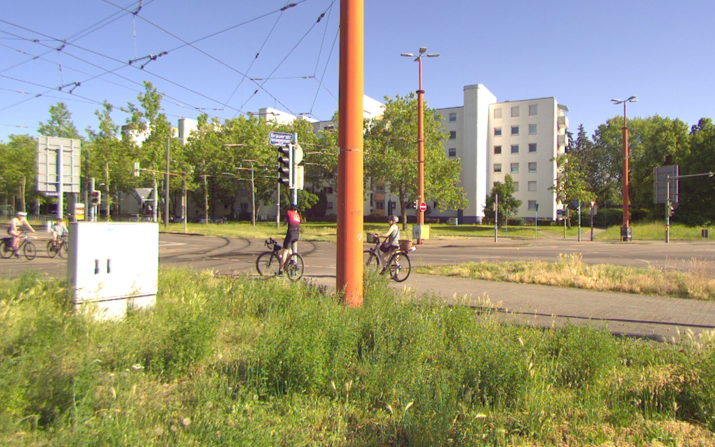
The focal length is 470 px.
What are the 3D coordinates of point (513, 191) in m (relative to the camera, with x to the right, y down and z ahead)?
(24.05, -4.75, 70.80)

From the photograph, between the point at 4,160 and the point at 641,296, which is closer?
the point at 641,296

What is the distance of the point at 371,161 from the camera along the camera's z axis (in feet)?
184

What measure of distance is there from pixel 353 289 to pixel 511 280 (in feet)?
17.6

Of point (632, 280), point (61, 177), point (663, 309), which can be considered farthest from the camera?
point (61, 177)

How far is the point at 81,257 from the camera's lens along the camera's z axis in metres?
6.68

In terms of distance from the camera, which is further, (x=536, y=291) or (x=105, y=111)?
(x=105, y=111)

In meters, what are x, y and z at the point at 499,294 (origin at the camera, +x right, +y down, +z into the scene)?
(2.79, 1.33, 9.07)

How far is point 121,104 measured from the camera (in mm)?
44502

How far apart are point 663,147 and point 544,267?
74.9m

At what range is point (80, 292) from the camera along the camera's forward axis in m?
6.65

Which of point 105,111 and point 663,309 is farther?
point 105,111

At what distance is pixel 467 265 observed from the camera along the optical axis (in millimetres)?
13572

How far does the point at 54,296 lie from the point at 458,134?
73.1 meters

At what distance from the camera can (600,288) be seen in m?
10.2

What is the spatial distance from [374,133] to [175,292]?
49.6 meters

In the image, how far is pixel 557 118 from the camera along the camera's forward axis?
7059 cm

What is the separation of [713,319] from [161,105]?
4939 centimetres

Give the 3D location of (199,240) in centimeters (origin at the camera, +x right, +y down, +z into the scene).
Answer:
(-1009, 105, 3047)

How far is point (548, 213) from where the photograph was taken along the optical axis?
68359 mm

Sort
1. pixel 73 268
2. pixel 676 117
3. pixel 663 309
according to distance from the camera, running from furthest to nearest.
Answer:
pixel 676 117 > pixel 663 309 > pixel 73 268

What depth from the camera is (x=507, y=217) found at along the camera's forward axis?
6637 centimetres

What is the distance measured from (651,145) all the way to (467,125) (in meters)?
32.3
